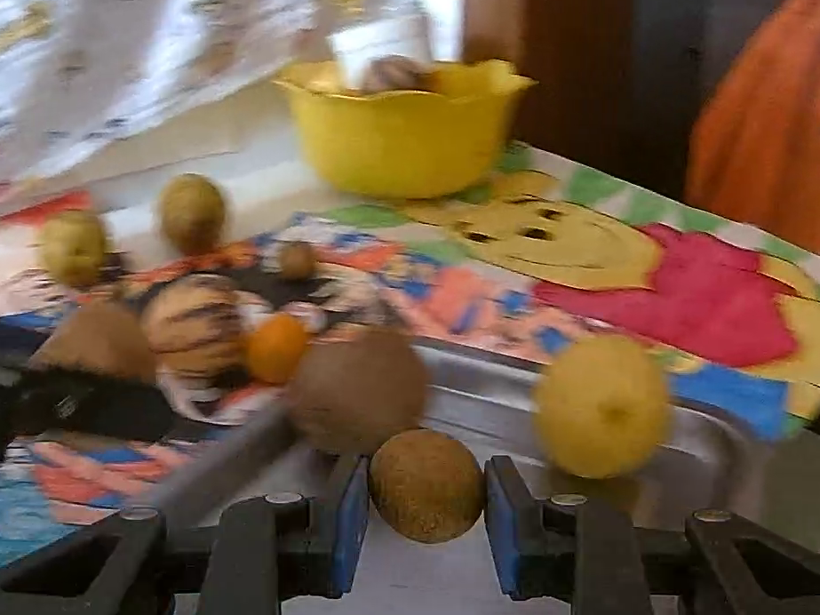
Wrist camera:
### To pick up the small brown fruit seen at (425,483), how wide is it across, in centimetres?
About 2.5 centimetres across.

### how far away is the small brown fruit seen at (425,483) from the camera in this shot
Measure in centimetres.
The small brown fruit seen at (425,483) sits about 13.2 centimetres away.

